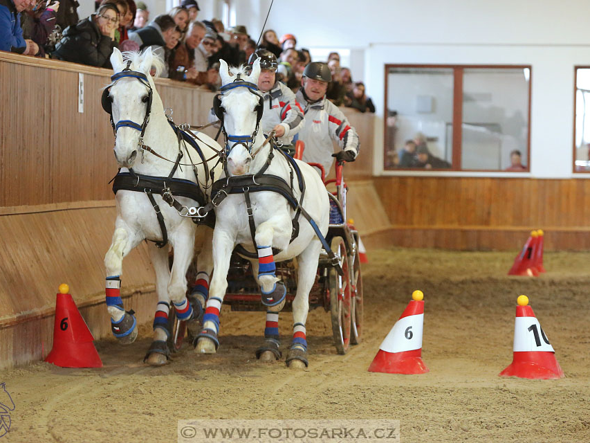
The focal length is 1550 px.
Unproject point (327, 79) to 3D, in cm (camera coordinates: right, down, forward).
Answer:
(30, -131, 1422)

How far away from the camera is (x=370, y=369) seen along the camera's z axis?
11557mm

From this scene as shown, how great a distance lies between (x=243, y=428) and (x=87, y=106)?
6.46 meters

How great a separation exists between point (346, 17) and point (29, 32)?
21212 mm

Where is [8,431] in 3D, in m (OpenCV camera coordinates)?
(-1.53, 1.13, 8.29)

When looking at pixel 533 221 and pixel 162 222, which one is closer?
pixel 162 222

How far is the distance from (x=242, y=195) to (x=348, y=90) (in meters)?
22.0

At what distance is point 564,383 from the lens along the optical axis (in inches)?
426

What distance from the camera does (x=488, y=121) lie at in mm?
35392

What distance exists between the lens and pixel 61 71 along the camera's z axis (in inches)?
526

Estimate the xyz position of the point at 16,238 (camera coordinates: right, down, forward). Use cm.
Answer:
(-216, 13, 1198)

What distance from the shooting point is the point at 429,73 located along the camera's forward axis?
34793 mm

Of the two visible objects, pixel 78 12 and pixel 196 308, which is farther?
pixel 78 12

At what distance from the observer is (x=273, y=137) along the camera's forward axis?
11242 mm

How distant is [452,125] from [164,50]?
18.0m

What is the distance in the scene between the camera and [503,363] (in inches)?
488

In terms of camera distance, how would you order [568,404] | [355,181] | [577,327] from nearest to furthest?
[568,404] → [577,327] → [355,181]

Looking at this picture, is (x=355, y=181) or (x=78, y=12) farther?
(x=355, y=181)

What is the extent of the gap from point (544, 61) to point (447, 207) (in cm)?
384

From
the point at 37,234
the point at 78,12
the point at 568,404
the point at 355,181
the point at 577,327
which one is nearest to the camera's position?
the point at 568,404

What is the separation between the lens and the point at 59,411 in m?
9.05

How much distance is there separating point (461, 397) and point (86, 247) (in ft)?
15.8

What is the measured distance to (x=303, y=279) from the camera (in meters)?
12.3
